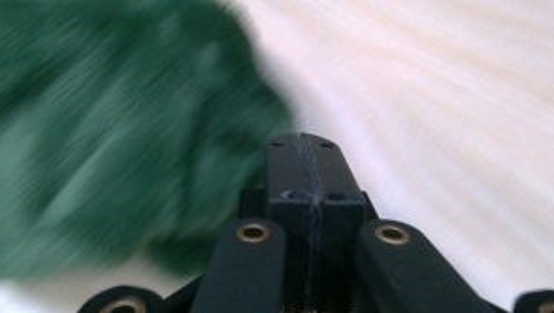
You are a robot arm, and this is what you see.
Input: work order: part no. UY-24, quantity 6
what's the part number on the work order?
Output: the part number is UY-24.
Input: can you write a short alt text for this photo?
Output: a closed robot gripper over a pale surface, next to some soft, fuzzy fabric.
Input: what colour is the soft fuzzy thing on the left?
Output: dark green
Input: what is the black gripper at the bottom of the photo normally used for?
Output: it's used for grabbing and holding things.
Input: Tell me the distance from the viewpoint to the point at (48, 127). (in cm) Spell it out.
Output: twelve centimetres
